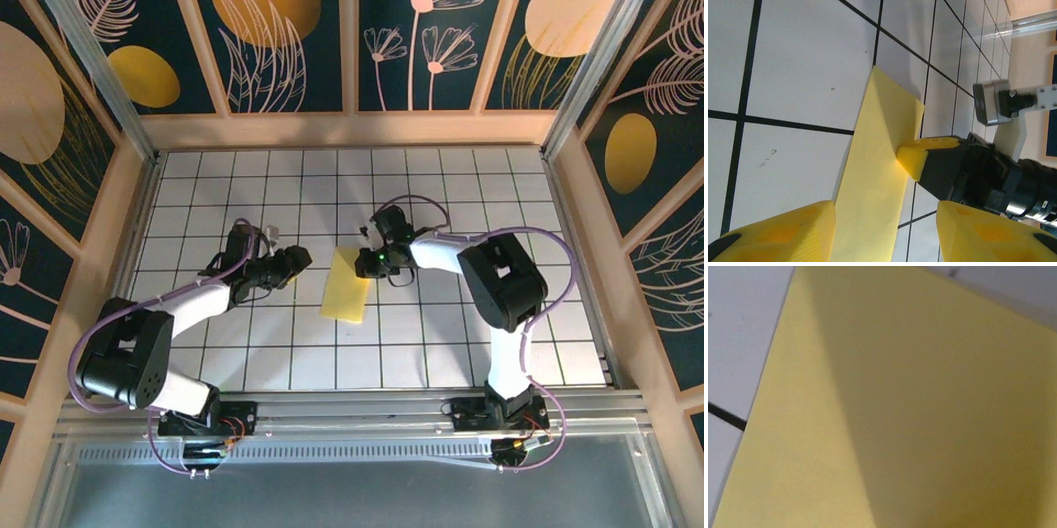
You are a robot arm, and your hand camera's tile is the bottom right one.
the point at <886, 363> distance from the paper @ <874, 413> ... 1.3 centimetres
distance the point at <1036, 423> to the point at <755, 449> ... 8.7 centimetres
depth at the point at <895, 509> ... 9.1 centimetres
the paper @ <874, 413> distance from viewpoint ... 9.4 centimetres
sensor-to-point at <886, 363> distance ... 9.1 centimetres
the point at <876, 282> to the point at <895, 509> straight line ... 5.7 centimetres
direct distance the point at <936, 409>–the point at <743, 275> ... 7.7 centimetres
